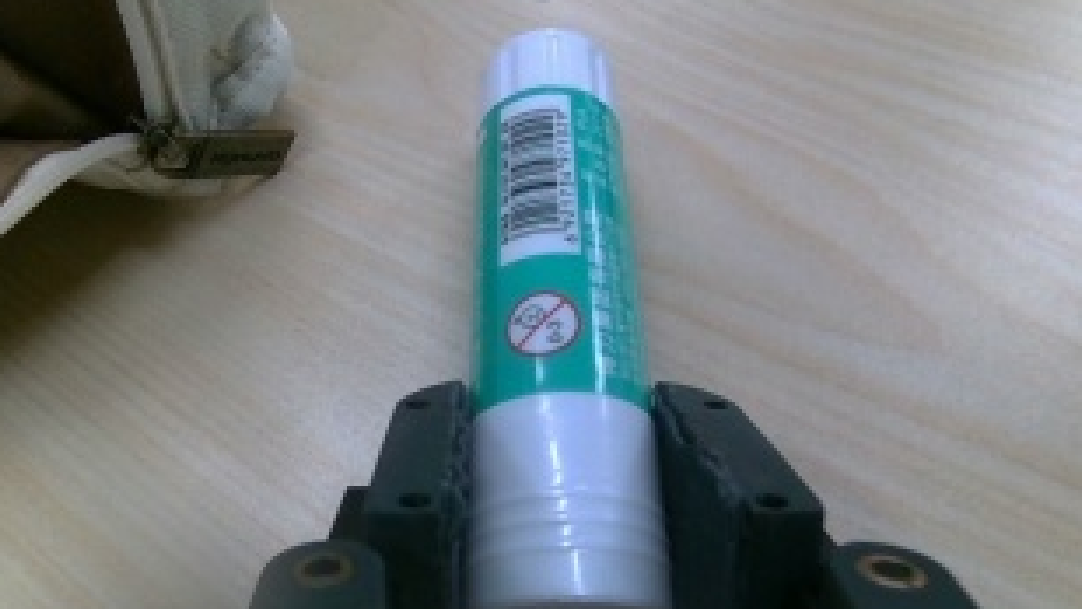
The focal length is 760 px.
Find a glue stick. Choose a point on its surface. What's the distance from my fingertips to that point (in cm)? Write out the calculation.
Where the fingertips would meet: pixel (552, 446), depth ≈ 11.2 cm
Glue stick: pixel (569, 551), depth ≈ 8.0 cm
Ahead = object depth - fingertip depth = 8.0 - 11.2 = -3.2 cm
Right of the fingertips ≈ -0.1 cm
Down from the fingertips ≈ 0.9 cm
Distance = √(ahead² + right² + down²) = √((-3.2)² + (-0.1)² + 0.9²) = 3.3 cm
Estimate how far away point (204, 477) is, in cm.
11.8
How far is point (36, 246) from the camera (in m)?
0.140
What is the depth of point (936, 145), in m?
0.152
